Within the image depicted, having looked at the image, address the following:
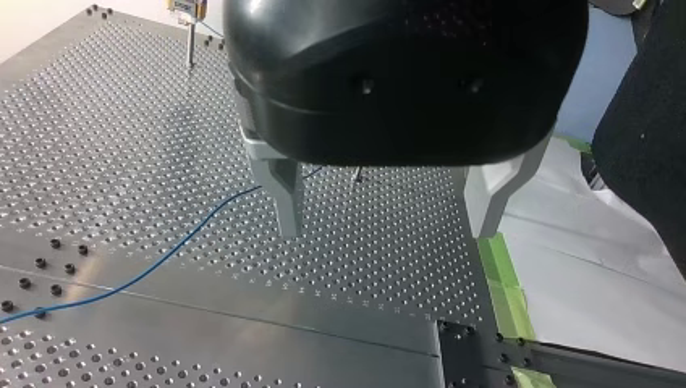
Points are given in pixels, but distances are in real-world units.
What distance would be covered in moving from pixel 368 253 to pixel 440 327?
0.461 feet

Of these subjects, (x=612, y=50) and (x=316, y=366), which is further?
(x=612, y=50)

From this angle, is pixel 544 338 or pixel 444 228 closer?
pixel 544 338

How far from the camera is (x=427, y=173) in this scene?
0.870 m

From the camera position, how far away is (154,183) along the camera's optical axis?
2.177 ft

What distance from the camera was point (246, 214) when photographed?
26.21 inches

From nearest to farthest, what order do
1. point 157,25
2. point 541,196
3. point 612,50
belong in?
point 541,196
point 157,25
point 612,50

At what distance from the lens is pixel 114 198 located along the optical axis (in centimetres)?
62.4

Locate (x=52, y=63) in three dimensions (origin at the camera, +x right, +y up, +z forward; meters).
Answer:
(-0.497, 0.244, 0.827)

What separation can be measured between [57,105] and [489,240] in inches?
27.05

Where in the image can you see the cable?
[162, 261]

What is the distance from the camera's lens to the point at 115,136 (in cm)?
72.0

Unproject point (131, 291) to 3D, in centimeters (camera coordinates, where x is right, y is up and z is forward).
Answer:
(-23.0, -8.8, 52.4)

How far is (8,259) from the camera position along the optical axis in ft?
1.687

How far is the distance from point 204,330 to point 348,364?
155mm

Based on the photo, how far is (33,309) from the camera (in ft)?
1.572

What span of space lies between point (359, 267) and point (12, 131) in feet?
1.662

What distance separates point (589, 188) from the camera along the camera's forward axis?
105.8cm
